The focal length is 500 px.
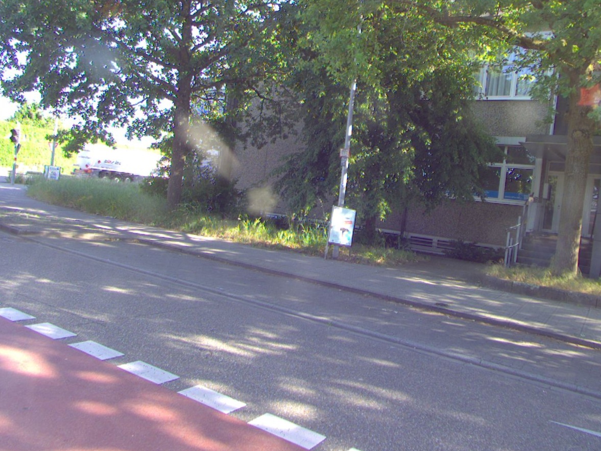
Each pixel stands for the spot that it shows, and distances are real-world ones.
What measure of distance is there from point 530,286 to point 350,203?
5.53 metres

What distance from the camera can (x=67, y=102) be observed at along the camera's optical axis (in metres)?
21.1

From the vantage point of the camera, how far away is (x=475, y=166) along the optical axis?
1434 centimetres

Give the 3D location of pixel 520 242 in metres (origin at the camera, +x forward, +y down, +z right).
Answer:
(15.23, 0.51, 6.75)

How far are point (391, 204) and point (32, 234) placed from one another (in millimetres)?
8982

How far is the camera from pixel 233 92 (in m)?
22.5

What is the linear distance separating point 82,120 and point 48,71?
2776 millimetres

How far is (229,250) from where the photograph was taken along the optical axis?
472 inches

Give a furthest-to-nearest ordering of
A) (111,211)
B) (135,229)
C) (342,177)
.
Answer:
(111,211) → (135,229) → (342,177)

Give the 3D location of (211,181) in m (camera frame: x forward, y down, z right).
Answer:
(18.02, -1.52, -3.15)

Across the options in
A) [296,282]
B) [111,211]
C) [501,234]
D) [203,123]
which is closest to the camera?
[296,282]

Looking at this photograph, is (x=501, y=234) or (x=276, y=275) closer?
(x=276, y=275)

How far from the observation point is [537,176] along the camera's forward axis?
58.8 feet

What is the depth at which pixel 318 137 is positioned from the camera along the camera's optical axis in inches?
564

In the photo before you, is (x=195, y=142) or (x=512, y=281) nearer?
(x=512, y=281)

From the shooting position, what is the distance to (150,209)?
16124mm

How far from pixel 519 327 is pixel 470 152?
8.02 metres

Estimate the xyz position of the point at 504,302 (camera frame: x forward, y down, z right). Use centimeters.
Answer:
(900, 134, 368)

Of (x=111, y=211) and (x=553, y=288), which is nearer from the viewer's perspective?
(x=553, y=288)

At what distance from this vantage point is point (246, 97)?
22972 millimetres

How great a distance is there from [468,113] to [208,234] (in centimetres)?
807

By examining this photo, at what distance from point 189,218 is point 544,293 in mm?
10322

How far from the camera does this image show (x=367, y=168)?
1409cm
